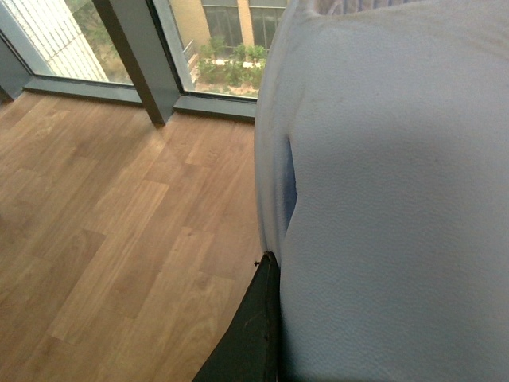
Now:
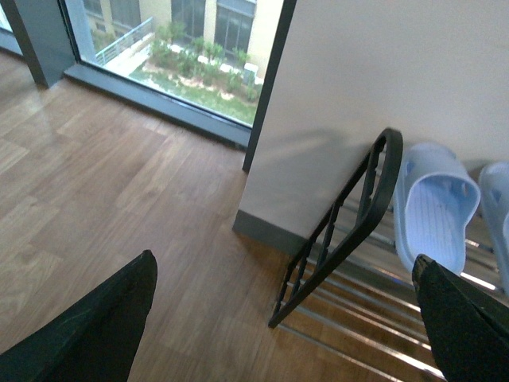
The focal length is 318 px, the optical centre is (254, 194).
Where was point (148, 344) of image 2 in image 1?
hidden
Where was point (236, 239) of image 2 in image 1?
hidden
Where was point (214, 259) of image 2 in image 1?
hidden
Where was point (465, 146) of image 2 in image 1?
out of view
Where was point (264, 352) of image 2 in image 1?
hidden
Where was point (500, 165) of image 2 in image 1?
out of view
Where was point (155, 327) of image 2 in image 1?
hidden
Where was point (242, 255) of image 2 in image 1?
hidden
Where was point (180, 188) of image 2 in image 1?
hidden
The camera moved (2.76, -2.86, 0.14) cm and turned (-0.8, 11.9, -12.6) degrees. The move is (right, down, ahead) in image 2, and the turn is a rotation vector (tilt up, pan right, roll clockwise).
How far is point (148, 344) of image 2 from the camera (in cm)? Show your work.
In image 1: hidden, so can't triangulate
Depth ≈ 71.5 cm
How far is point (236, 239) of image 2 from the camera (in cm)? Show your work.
In image 1: hidden, so can't triangulate
Depth ≈ 93.2 cm
